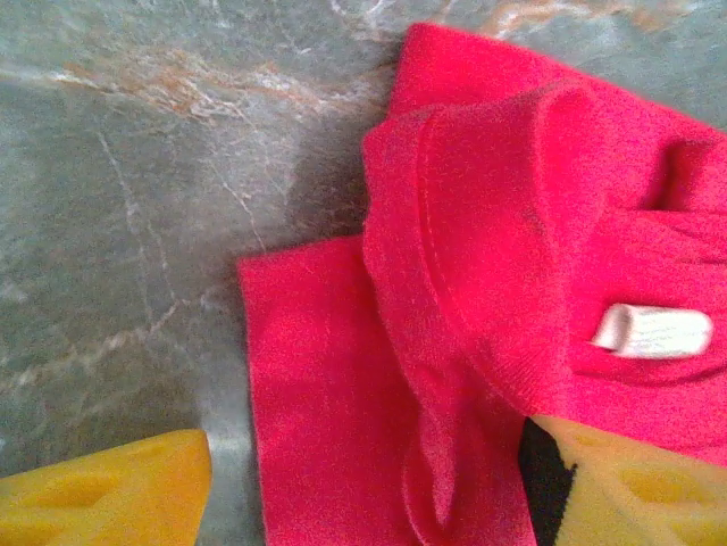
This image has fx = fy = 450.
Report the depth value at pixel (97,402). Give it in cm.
9.0
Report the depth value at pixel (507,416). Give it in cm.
8.8
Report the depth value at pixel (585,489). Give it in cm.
6.6
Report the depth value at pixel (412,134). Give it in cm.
7.9
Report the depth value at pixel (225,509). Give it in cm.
11.0
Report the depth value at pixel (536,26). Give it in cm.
11.3
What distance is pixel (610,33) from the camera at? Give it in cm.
12.5
